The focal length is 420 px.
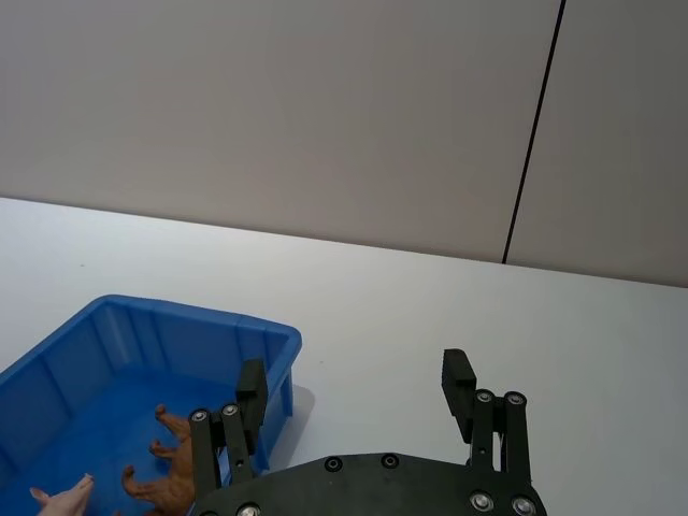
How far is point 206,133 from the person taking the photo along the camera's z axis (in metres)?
0.541

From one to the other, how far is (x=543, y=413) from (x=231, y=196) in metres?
0.450

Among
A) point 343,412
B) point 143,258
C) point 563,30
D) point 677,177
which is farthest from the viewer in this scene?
point 143,258

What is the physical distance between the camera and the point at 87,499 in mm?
254

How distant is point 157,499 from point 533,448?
0.855ft

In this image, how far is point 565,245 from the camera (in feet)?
1.649

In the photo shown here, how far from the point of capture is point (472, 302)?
46.0 centimetres

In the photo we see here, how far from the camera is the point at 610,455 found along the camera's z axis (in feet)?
1.009

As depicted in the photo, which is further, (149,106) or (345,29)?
(149,106)

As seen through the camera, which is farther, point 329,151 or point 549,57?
point 329,151

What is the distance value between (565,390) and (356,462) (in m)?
0.312

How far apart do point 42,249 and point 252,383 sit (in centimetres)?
52.3

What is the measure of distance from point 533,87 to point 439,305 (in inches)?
9.58

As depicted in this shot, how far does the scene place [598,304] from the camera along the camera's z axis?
0.457 m

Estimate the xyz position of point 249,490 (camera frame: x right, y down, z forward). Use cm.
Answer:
(-2.4, 6.1, 11.0)

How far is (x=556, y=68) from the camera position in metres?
0.412

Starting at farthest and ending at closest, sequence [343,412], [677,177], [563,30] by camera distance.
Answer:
[677,177], [563,30], [343,412]

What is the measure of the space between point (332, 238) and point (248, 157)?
15.2 cm

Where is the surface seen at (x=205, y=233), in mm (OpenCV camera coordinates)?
(-186, -34, 579)

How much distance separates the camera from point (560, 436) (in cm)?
32.1

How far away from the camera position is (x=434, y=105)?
1.505 ft

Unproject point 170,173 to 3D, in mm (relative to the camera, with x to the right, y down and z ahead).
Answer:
(-238, -118, 585)

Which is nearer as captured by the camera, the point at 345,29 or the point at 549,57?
the point at 549,57
